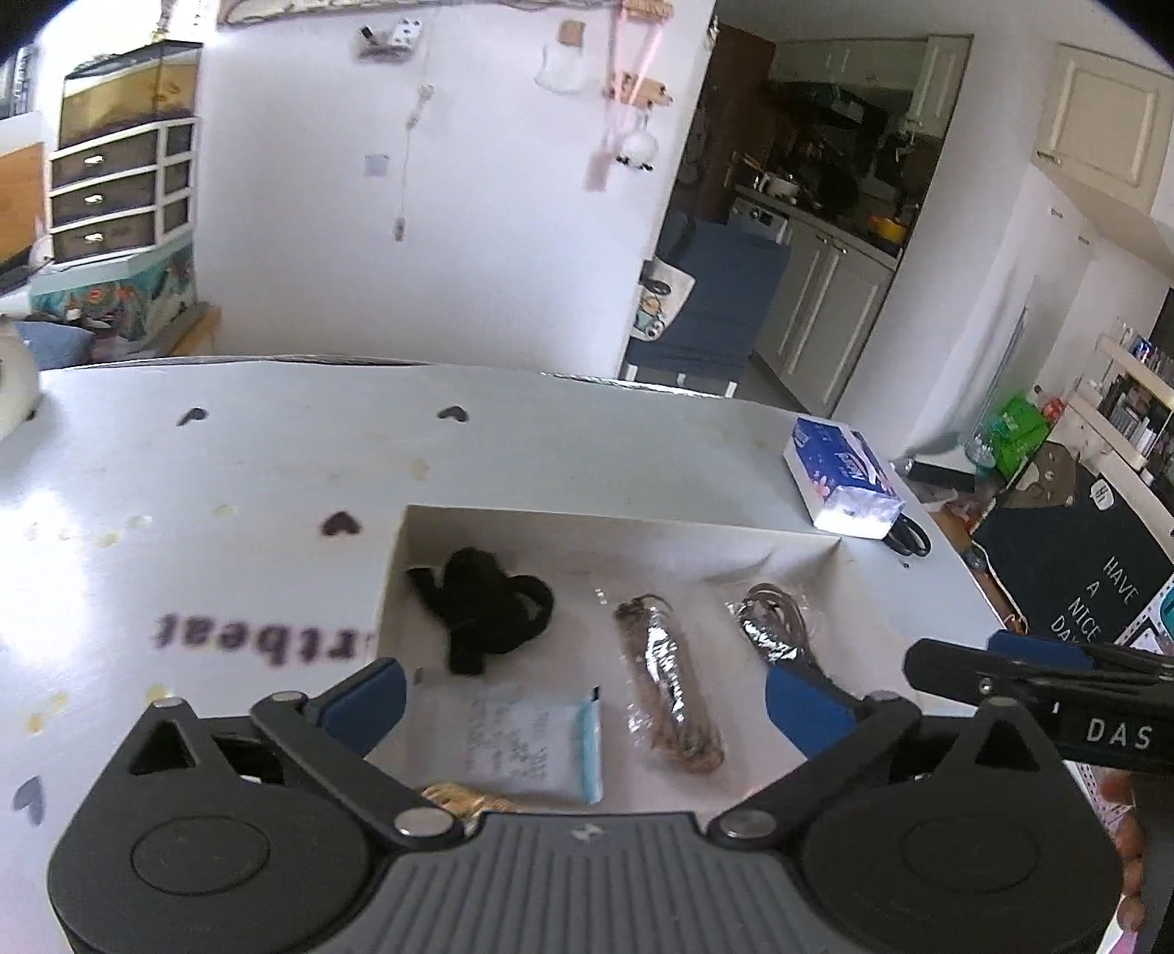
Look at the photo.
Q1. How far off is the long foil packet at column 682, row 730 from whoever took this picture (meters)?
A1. 0.291 meters

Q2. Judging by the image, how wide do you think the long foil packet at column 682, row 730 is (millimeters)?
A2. 37 millimeters

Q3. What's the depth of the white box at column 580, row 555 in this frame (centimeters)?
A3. 36.0 centimeters

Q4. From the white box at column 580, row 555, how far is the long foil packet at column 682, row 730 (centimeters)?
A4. 13.2 centimeters

